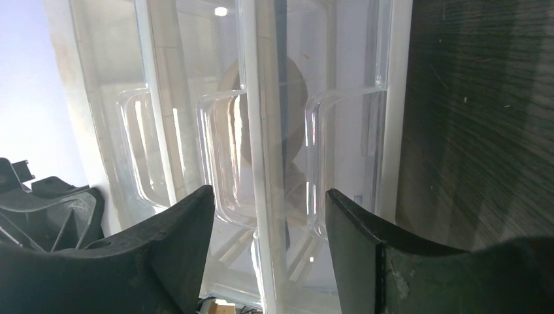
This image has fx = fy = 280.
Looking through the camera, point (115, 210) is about 0.22 metres away.
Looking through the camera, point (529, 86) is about 0.11 metres away.
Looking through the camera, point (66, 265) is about 0.04 metres away.
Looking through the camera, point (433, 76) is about 0.20 metres away.
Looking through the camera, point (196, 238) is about 0.12 metres away.
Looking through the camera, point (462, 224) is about 0.16 metres away.
